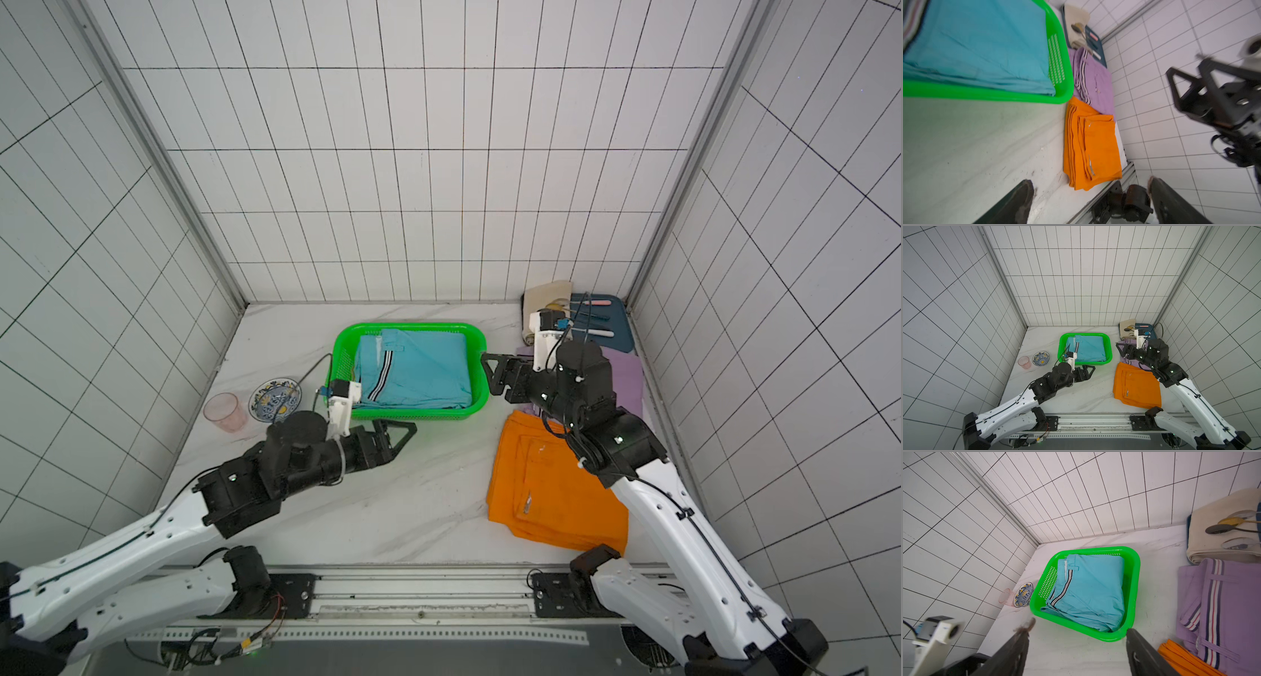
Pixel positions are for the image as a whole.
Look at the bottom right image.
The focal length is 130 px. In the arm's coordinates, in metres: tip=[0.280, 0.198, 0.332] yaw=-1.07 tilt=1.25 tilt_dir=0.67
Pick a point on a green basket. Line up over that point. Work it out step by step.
Green basket: at (1134, 588)
Where the gripper would land: (1140, 672)
Gap right in the image ≈ 0.047 m, ignoring height (the point only appears left of the landing spot because of the viewpoint)
Gap up in the image ≈ 0.150 m
Image right, in the arm's axes = (cos(yaw), sin(yaw)) = (cos(-1.07), sin(-1.07)) = (0.480, -0.877)
Image up, in the arm's axes = (-sin(yaw), cos(yaw)) = (0.877, 0.480)
Move = gap right × image right + gap up × image up = 0.047 × (0.480, -0.877) + 0.150 × (0.877, 0.480) = (0.154, 0.031) m
Target = tip + move = (0.280, 0.198) + (0.154, 0.031) = (0.434, 0.229) m
Length of the move = √(0.154² + 0.031²) = 0.157 m
Lined up already (within 0.02 m)? 0.157 ≥ 0.02, so no
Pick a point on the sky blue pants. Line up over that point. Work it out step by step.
Sky blue pants: at (1089, 591)
Where the gripper would land: (1140, 672)
Gap right in the image ≈ -0.090 m
Gap up in the image ≈ 0.192 m
Image right, in the arm's axes = (cos(yaw), sin(yaw)) = (cos(-1.07), sin(-1.07)) = (0.480, -0.877)
Image up, in the arm's axes = (-sin(yaw), cos(yaw)) = (0.877, 0.480)
Move = gap right × image right + gap up × image up = -0.090 × (0.480, -0.877) + 0.192 × (0.877, 0.480) = (0.125, 0.171) m
Target = tip + move = (0.280, 0.198) + (0.125, 0.171) = (0.405, 0.369) m
Length of the move = √(0.125² + 0.171²) = 0.212 m
Lined up already (within 0.02 m)? 0.212 ≥ 0.02, so no
